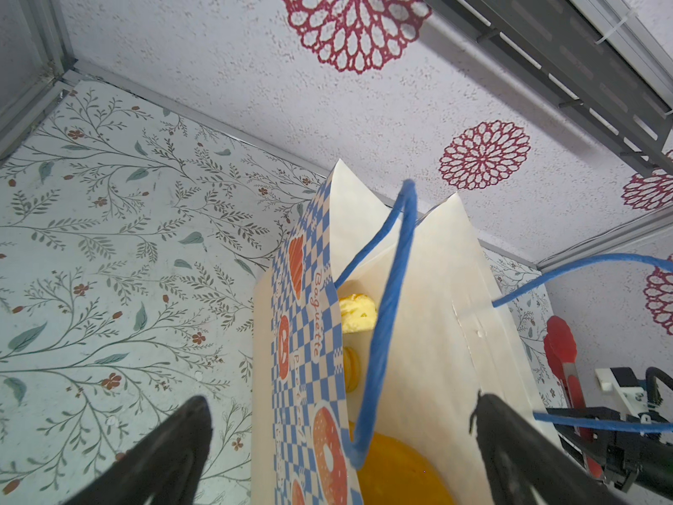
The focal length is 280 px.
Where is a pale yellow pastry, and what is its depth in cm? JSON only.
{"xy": [358, 307], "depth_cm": 35.6}
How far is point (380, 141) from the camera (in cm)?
55.0
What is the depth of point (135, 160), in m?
0.413
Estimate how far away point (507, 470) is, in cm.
8.0
